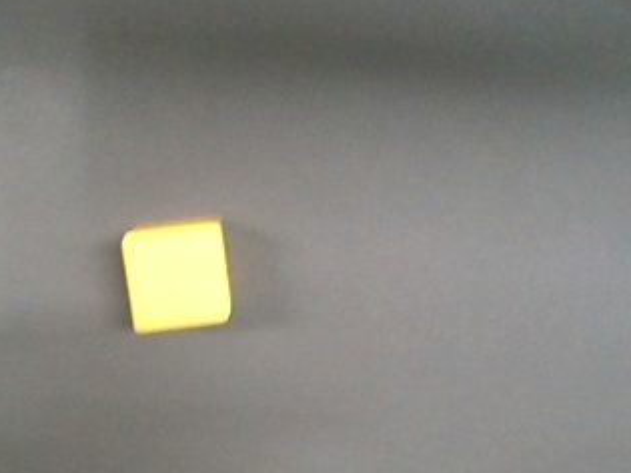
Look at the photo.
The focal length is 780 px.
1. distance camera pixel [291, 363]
44.9 cm
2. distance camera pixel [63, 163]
42.8 cm
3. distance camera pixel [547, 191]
45.9 cm
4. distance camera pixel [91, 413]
43.9 cm
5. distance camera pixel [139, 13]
42.7 cm
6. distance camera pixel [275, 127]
44.0 cm
